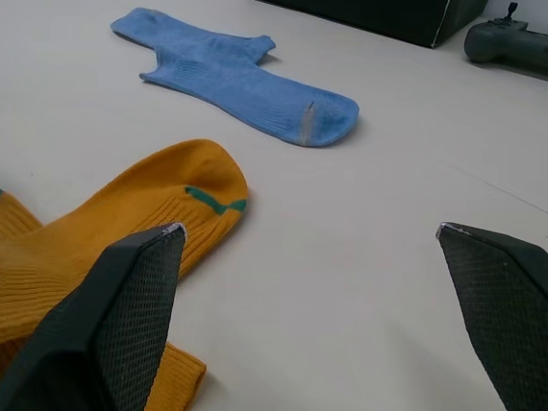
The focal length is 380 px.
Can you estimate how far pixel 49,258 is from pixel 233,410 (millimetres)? 108 millimetres
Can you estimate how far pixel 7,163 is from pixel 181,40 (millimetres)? 241 millimetres
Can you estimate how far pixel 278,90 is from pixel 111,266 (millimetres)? 280 millimetres
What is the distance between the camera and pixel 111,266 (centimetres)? 7.1 centimetres
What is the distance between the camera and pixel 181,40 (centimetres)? 41.2 centimetres
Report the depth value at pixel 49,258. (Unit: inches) 6.9 inches
